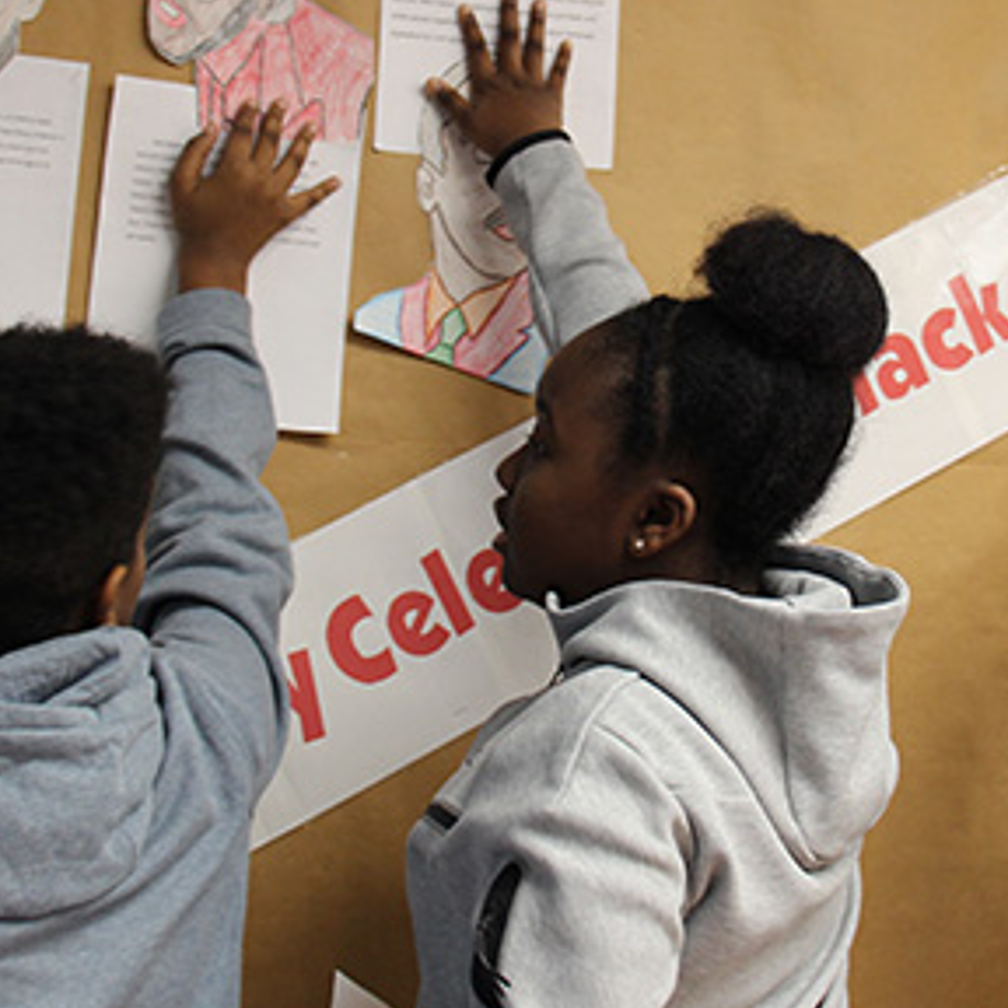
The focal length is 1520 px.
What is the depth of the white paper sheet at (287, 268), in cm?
130.5
